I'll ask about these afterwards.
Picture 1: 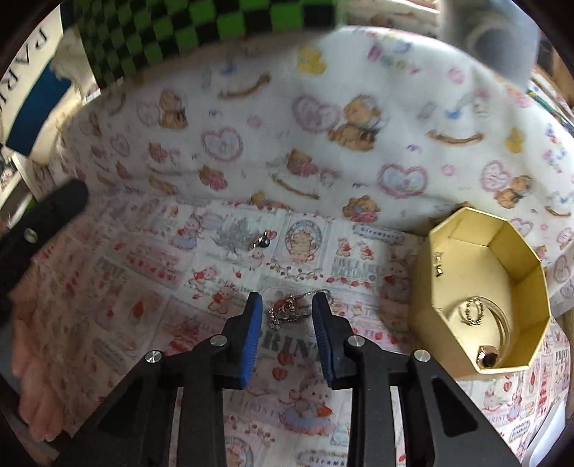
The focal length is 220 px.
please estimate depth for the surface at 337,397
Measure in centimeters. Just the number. 10.2
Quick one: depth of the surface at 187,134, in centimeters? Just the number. 14.7
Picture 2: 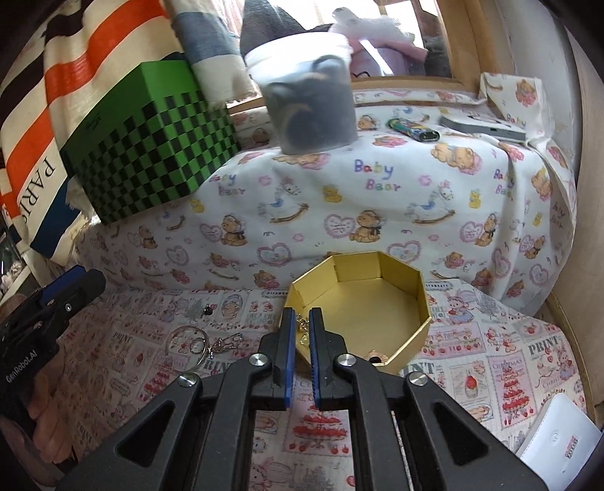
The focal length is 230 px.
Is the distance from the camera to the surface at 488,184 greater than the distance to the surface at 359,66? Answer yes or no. No.
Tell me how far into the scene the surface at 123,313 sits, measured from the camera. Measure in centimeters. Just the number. 29.2
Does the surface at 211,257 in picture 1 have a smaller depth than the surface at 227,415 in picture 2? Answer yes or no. No.
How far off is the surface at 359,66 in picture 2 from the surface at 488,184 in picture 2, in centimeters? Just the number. 26.2
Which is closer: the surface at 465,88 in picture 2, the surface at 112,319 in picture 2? surface at 465,88 in picture 2
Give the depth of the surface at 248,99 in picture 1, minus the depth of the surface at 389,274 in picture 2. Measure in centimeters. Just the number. -10.9
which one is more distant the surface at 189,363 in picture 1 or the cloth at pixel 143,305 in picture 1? cloth at pixel 143,305 in picture 1
